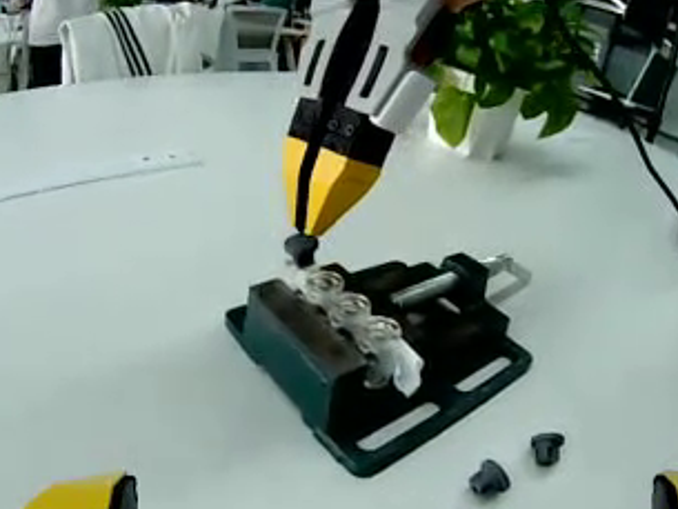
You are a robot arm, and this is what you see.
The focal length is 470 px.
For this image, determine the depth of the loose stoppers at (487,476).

about 19.0 cm

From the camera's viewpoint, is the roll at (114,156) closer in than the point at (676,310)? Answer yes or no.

no roll in this image

